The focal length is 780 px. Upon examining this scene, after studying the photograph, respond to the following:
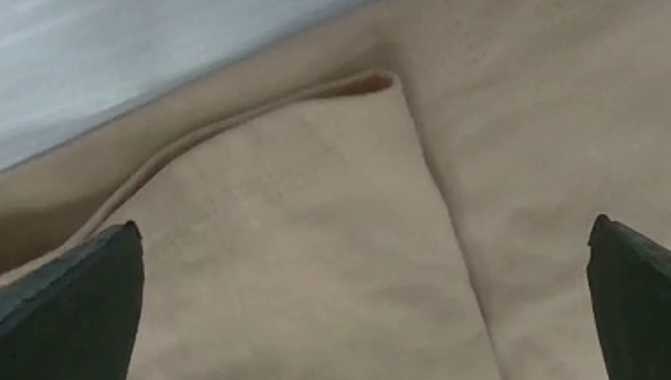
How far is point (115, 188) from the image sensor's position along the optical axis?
7.55 inches

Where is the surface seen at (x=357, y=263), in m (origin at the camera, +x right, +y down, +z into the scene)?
(0.006, 0.020, 0.213)

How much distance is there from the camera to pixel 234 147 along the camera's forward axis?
0.621 ft

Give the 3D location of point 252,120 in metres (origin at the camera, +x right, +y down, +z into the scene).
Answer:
(-0.020, -0.017, 0.186)

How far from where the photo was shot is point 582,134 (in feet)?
0.66

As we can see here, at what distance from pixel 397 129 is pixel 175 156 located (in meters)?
0.05

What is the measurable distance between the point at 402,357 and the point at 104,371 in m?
0.12

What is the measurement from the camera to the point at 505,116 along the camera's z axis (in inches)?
7.67

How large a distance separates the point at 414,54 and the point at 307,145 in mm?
35

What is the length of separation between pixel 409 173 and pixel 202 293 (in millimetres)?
65

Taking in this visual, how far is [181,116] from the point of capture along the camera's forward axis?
0.603 feet

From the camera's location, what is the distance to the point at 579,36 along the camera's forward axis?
0.18 meters

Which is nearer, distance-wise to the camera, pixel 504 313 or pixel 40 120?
pixel 40 120

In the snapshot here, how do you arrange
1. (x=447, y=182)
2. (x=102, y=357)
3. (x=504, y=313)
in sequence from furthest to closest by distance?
(x=504, y=313) > (x=447, y=182) > (x=102, y=357)

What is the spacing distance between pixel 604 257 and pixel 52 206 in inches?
5.09

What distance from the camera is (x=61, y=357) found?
11.3cm

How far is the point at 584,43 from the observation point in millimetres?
186

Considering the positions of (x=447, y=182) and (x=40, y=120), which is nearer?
(x=40, y=120)

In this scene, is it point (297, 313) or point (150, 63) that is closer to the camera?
point (150, 63)

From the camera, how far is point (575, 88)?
19.3 cm

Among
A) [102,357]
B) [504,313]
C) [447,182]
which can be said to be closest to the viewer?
[102,357]

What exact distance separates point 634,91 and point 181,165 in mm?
116

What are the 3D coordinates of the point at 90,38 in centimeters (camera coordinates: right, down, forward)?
(-5.4, -3.4, 17.1)
